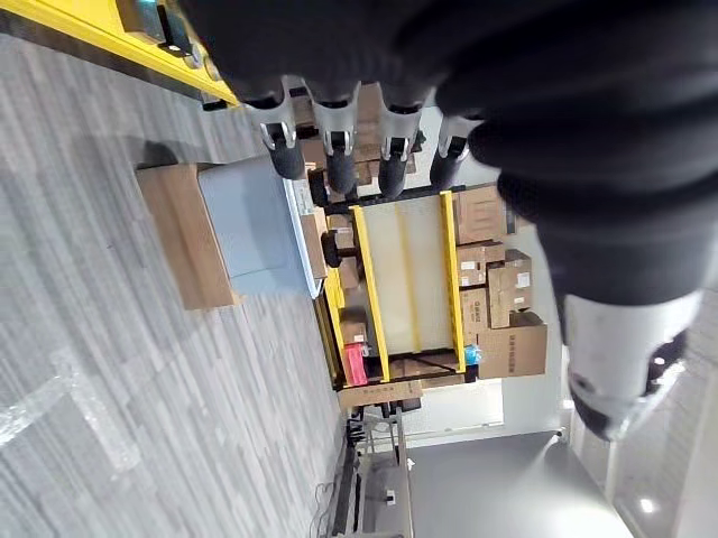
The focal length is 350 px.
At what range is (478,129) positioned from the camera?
4.42 inches

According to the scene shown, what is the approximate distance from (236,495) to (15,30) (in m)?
1.448

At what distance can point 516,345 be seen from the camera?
296.4 centimetres

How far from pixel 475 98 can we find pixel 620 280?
0.072 metres

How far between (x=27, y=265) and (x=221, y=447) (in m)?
0.847

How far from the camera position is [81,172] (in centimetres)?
83.7

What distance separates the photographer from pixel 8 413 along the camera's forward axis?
1.961 feet

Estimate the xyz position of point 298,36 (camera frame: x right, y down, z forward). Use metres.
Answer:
(-0.018, -0.066, 0.090)

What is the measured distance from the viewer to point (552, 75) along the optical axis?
0.085 m

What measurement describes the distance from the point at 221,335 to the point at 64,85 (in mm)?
876

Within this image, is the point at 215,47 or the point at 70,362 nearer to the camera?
the point at 215,47

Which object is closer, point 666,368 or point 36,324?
point 666,368

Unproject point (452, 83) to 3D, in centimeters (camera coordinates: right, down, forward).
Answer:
(2.4, -6.0, 10.1)

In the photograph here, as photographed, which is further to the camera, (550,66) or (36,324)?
(36,324)

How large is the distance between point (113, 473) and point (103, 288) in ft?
1.413

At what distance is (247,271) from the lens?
3.770ft

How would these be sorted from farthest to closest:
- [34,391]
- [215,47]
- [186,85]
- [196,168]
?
[186,85] → [196,168] → [34,391] → [215,47]

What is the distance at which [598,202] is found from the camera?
0.327 ft

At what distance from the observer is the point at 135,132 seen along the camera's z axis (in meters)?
1.052

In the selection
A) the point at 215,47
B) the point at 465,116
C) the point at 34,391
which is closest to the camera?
the point at 215,47

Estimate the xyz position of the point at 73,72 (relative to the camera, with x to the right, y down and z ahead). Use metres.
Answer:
(-0.723, -0.537, 0.848)

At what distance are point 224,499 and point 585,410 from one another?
4.550ft

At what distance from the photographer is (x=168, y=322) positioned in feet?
3.533
